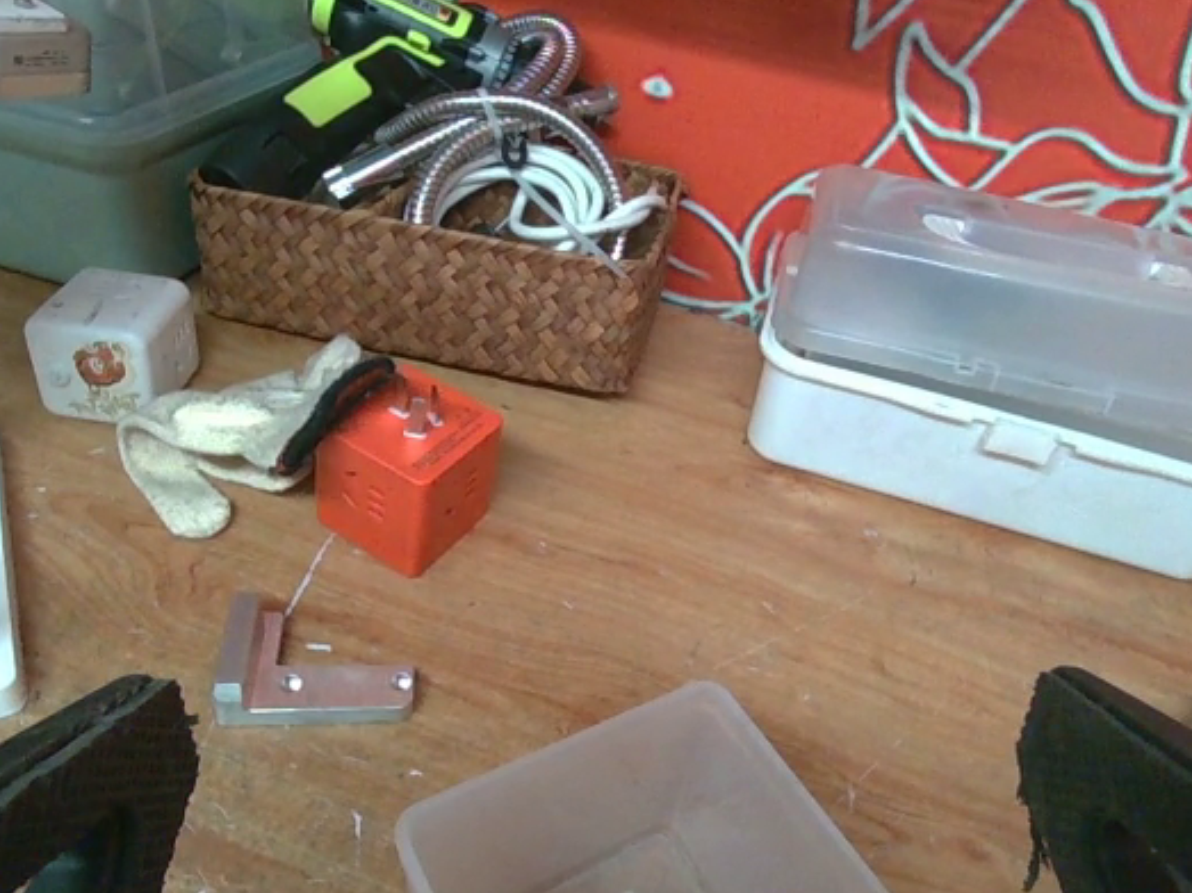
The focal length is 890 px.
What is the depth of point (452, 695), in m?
0.34
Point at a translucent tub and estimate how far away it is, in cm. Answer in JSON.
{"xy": [650, 848], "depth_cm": 30.3}
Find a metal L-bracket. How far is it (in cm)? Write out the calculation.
Location: (308, 677)
Opposite edges: (219, 655), (416, 694)
Size in the image = √((416 - 219)² + (694 - 655)²) = 201 px
True size ≈ 7.2 cm
Distance = focal length × true size / size in the image = 890 × 7.2 / 201 = 31.9 cm
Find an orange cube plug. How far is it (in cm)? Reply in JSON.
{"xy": [406, 472], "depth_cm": 35.5}
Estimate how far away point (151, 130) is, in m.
0.47
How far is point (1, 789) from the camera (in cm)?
6.8
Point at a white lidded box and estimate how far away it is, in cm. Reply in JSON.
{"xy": [1038, 383], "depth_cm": 42.1}
